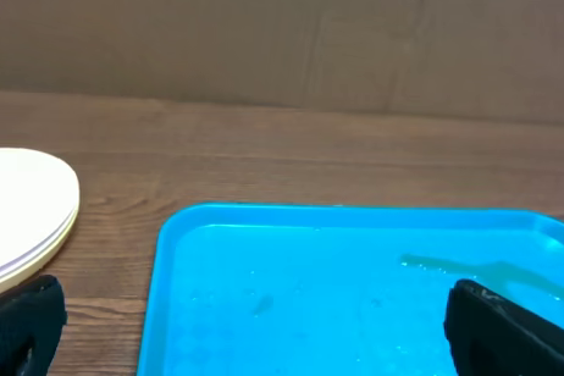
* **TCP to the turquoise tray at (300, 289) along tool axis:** 16.2 cm.
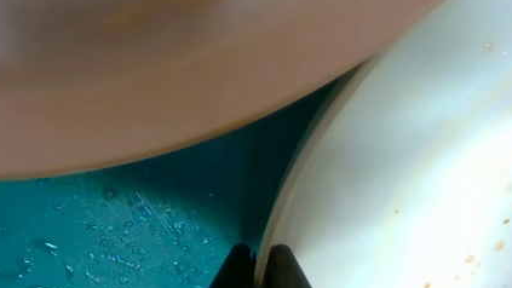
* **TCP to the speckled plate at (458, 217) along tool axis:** 1.2 cm.
